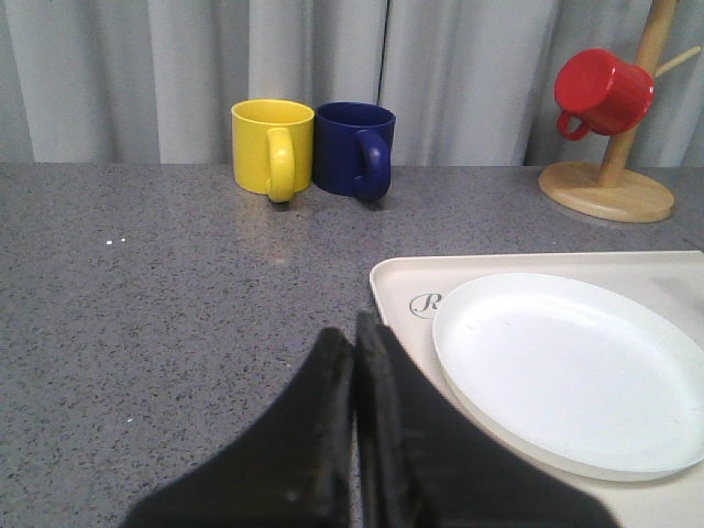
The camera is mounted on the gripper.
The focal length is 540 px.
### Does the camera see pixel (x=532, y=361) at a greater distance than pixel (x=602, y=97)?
No.

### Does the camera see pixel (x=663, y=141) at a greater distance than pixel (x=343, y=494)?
Yes.

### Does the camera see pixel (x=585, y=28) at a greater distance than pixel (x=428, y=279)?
Yes.

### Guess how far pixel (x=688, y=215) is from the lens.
614 mm.

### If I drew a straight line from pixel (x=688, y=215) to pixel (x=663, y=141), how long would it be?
166 mm.

